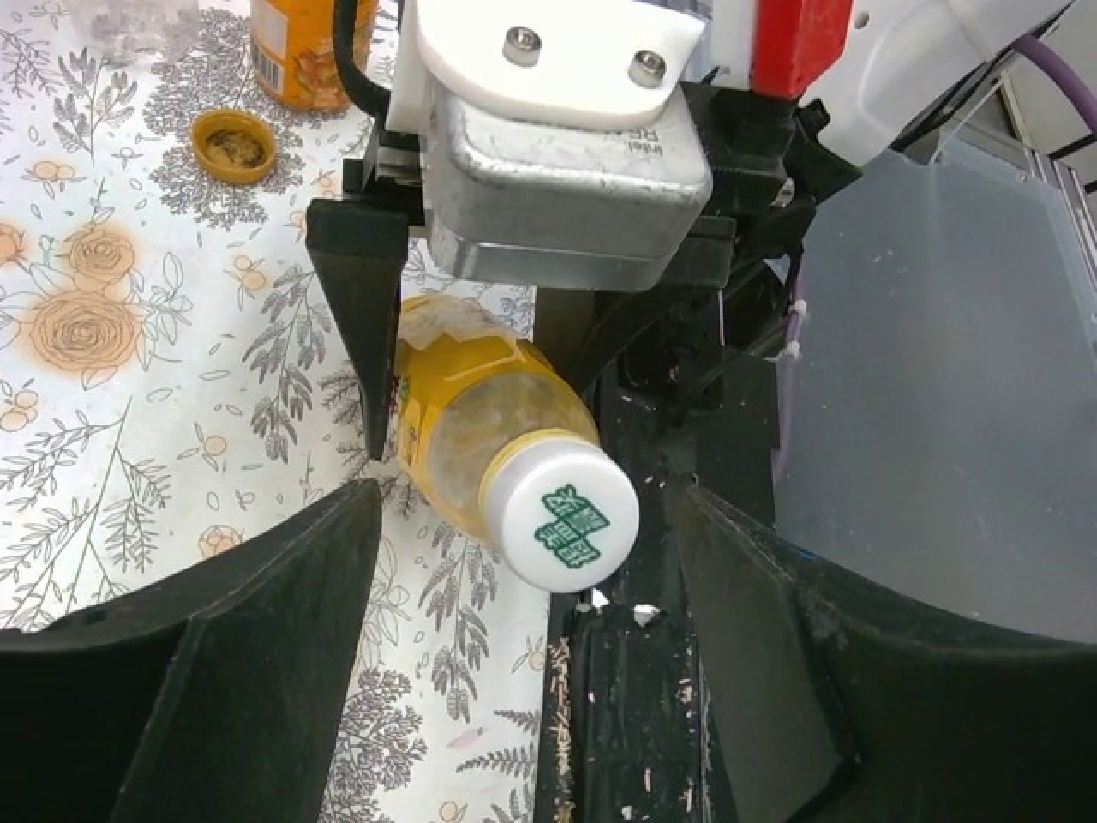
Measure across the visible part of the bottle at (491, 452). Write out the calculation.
Real span ≈ 4.7 cm
Endpoints: (434, 503), (566, 386)
Apparent span = sqrt((566 - 434)^2 + (503 - 386)^2) = 176 px
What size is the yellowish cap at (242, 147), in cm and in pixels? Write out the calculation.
Real span ≈ 4.1 cm
Endpoints: (194, 147), (276, 147)
Apparent span = 276 - 194 = 82 px
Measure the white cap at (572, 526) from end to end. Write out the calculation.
Real span ≈ 3.1 cm
Endpoints: (513, 452), (610, 573)
Apparent span = sqrt((610 - 513)^2 + (573 - 452)^2) = 155 px
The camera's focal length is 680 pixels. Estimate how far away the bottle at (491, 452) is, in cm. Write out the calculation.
Depth = focal length * real span / apparent span = 680 * 4.7 / 176 = 18.2 cm
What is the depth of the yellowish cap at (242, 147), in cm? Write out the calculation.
Depth = focal length * real span / apparent span = 680 * 4.1 / 82 = 34.0 cm
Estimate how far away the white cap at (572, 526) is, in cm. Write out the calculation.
Depth = focal length * real span / apparent span = 680 * 3.1 / 155 = 13.6 cm
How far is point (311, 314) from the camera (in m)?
0.341
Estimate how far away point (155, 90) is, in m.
0.357
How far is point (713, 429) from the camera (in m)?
0.412
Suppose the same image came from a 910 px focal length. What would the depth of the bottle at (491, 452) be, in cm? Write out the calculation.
Depth = focal length * real span / apparent span = 910 * 4.7 / 176 = 24.3 cm
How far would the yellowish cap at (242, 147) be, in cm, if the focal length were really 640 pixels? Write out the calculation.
Depth = focal length * real span / apparent span = 640 * 4.1 / 82 = 32.0 cm
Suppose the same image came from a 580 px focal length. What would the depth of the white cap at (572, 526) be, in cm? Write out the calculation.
Depth = focal length * real span / apparent span = 580 * 3.1 / 155 = 11.6 cm
